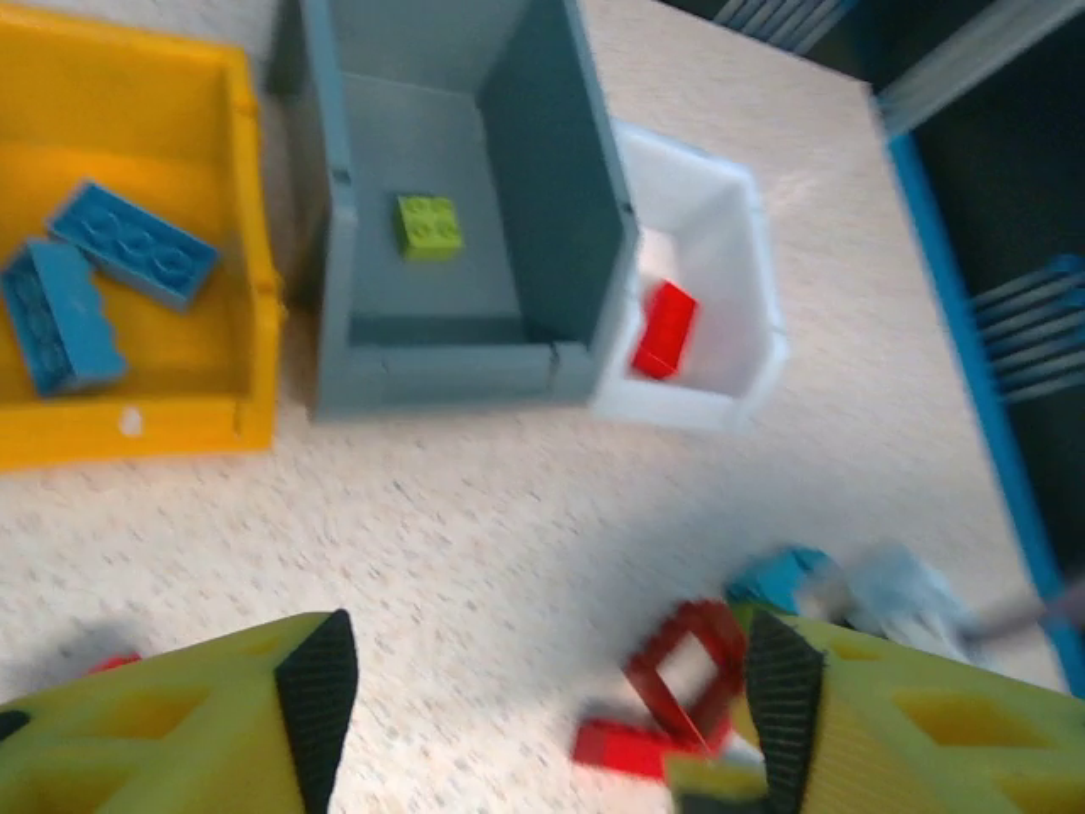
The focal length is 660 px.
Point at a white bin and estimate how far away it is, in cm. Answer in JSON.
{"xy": [746, 306], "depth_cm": 43.4}
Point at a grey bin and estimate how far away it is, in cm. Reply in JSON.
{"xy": [560, 204], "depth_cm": 37.4}
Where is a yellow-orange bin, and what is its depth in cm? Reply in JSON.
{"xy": [155, 426], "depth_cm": 27.1}
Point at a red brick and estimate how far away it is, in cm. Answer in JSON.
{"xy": [665, 328], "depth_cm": 44.3}
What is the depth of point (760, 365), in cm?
41.7
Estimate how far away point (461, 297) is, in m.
0.403
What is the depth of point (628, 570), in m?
0.400
